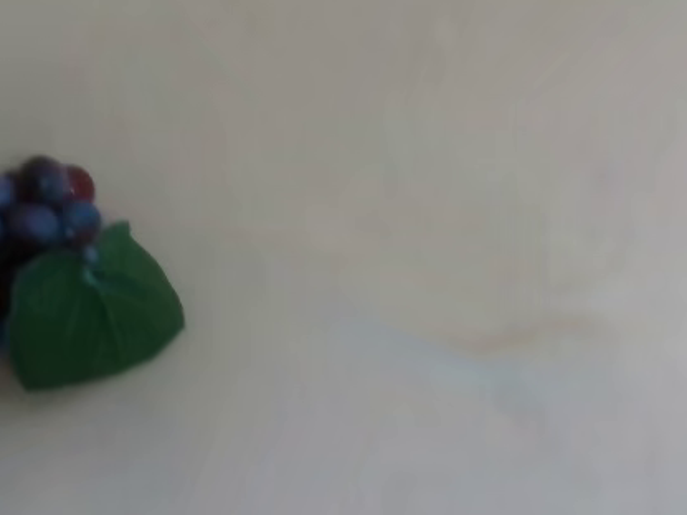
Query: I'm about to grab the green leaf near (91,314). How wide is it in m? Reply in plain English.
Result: Around 0.064m, I'd say.
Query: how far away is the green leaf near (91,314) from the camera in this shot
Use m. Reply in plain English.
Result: Its depth is about 0.362m.
